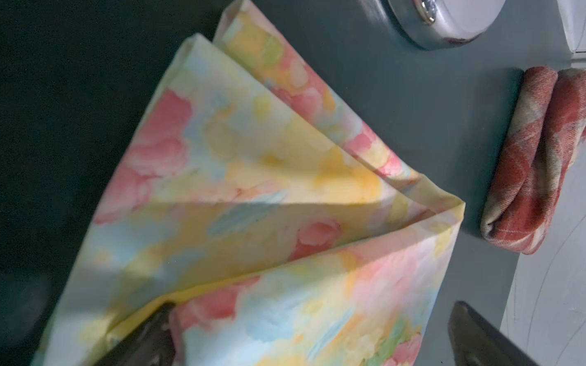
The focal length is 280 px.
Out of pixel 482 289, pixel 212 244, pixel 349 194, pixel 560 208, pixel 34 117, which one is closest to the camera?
pixel 34 117

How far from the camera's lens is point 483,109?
24.3 centimetres

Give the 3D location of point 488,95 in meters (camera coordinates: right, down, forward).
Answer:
(0.187, -0.078, 0.245)

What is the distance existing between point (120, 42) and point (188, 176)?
1.53 inches

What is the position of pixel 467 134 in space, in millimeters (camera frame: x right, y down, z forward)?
(156, -41, 233)

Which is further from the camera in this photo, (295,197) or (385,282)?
(385,282)

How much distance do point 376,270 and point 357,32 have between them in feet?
0.347

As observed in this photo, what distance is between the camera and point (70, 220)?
82 mm

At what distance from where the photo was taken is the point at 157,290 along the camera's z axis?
9.0 cm

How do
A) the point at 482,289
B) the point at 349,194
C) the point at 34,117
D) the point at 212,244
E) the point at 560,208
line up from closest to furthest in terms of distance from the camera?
the point at 34,117 < the point at 212,244 < the point at 349,194 < the point at 482,289 < the point at 560,208

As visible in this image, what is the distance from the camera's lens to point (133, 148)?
8.1 centimetres

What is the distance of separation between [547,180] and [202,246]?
0.354 metres

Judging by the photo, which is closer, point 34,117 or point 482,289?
point 34,117

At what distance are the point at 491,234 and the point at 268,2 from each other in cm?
32.1

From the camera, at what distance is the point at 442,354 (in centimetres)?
32.7

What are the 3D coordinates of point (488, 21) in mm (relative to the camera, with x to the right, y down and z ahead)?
(122, -94, 157)

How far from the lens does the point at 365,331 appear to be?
13.4 cm

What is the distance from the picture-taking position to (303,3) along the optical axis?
107 millimetres

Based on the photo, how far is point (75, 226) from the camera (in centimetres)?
8.3

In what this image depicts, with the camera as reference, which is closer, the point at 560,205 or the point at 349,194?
the point at 349,194

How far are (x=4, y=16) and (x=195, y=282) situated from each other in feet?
0.261

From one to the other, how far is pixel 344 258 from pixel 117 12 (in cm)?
10.8

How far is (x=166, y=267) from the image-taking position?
9.0cm
